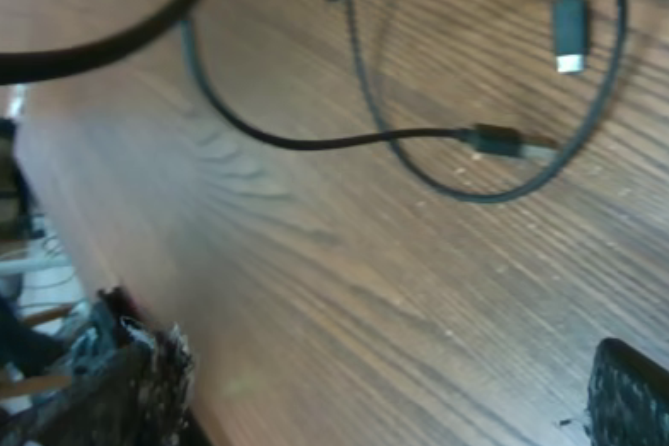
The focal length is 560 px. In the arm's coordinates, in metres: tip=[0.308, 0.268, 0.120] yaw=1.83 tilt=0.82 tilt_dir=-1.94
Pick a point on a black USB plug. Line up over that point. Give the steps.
Black USB plug: at (567, 9)
Where the gripper would land: (640, 268)
Offset right in the picture ≈ -0.024 m
Offset up in the picture ≈ 0.094 m
Picture right, in the arm's axes = (cos(yaw), sin(yaw)) = (cos(1.83), sin(1.83)) = (-0.256, 0.967)
Picture up, in the arm's axes = (-sin(yaw), cos(yaw)) = (-0.967, -0.256)
Move = offset right * picture right + offset up * picture up = -0.024 * (-0.256, 0.967) + 0.094 * (-0.967, -0.256) = (-0.085, -0.047) m
New position = tip + move = (0.308, 0.268) + (-0.085, -0.047) = (0.223, 0.221) m
Distance to move = sqrt((-0.085)^2 + (-0.047)^2) = 0.097 m
Lined up already (within 0.02 m)? 0.097 >= 0.02, so no
